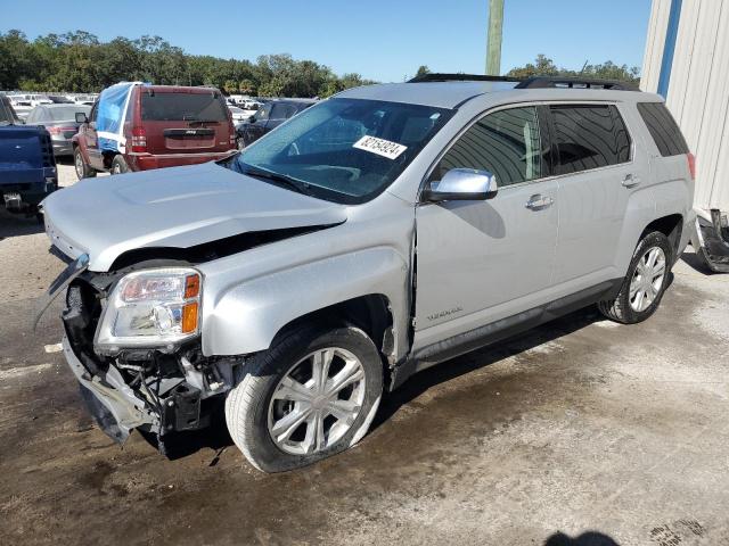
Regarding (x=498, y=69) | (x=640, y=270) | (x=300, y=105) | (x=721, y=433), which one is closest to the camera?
(x=721, y=433)

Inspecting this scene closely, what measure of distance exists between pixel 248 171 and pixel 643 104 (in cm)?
309

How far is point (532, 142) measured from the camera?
3.78m

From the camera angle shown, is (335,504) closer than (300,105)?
Yes

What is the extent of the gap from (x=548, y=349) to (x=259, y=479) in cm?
260

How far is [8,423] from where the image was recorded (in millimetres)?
3479

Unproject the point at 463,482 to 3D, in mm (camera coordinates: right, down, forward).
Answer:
(485, 1034, 3023)

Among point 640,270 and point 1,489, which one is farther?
point 640,270

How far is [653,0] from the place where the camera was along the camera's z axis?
9.09 metres

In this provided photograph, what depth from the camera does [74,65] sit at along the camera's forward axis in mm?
73500

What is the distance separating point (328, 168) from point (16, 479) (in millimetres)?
2236

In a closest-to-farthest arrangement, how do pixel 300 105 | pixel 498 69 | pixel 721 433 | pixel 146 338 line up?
pixel 146 338, pixel 721 433, pixel 498 69, pixel 300 105

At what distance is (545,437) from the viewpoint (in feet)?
11.3

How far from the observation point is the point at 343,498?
2.89 meters

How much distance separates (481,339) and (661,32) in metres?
7.66

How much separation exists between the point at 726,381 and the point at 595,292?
1041 mm

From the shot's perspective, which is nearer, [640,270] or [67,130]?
[640,270]

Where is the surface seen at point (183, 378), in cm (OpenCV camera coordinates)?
(-78, 46, 267)

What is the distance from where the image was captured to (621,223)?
440cm

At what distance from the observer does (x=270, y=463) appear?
9.57 ft

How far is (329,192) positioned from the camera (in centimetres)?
321

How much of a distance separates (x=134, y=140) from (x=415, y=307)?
304 inches

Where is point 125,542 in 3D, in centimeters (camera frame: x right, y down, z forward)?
(-101, 114, 259)
